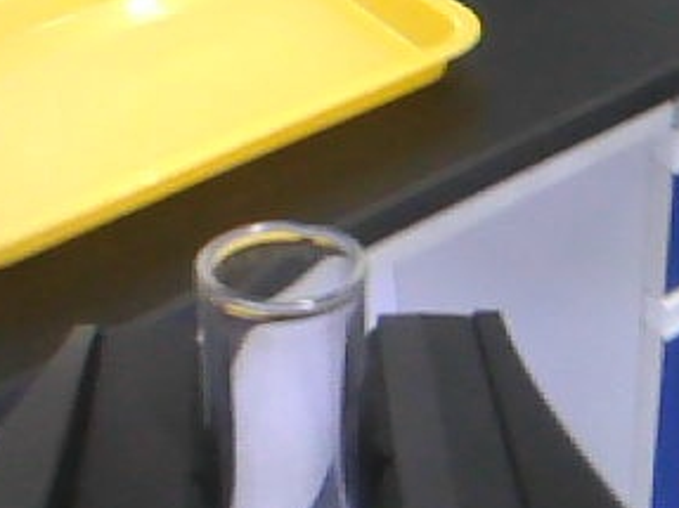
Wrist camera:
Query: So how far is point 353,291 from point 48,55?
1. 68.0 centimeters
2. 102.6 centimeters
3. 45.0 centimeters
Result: 1. 68.0 centimeters
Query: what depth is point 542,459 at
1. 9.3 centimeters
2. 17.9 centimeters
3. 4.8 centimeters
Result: 1. 9.3 centimeters
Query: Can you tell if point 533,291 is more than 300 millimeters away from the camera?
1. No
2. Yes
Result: 2. Yes
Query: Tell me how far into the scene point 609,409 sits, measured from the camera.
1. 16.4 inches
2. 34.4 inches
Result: 2. 34.4 inches
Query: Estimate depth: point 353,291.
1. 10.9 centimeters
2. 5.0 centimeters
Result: 1. 10.9 centimeters
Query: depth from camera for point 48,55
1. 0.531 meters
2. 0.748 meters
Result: 2. 0.748 meters
